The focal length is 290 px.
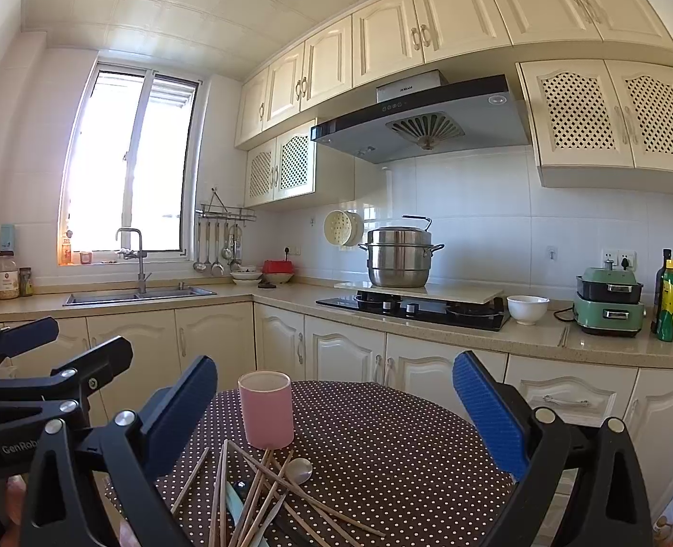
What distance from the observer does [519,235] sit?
1.10 metres

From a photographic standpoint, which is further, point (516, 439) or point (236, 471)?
point (236, 471)

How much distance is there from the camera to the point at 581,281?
68.5 cm

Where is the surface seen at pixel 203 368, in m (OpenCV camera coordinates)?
(-0.049, 0.035, 0.097)

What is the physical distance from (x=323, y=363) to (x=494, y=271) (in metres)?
0.85

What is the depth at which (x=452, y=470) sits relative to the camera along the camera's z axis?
0.32 m

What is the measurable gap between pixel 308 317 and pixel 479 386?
1.12 metres

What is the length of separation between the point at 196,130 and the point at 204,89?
34.4 centimetres

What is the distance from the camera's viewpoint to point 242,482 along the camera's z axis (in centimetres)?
30.1

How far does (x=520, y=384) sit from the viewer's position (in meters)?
0.63

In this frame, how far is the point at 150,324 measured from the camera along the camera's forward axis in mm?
1065

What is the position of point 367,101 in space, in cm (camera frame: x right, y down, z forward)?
(15.3, -83.9, 125.9)

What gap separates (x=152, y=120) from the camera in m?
1.51

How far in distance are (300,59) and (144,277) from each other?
1538mm

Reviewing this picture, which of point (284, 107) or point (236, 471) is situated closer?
point (236, 471)

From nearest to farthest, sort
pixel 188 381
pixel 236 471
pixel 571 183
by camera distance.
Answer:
1. pixel 188 381
2. pixel 236 471
3. pixel 571 183

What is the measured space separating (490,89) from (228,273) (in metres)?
1.81

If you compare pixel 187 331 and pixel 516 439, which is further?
pixel 187 331

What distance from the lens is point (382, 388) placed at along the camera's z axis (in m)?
0.61

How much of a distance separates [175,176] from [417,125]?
155.4cm

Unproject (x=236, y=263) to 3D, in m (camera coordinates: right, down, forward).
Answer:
(-0.689, -0.066, 1.959)

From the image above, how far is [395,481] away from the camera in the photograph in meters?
0.31

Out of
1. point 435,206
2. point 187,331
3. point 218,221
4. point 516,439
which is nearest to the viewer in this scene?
point 516,439
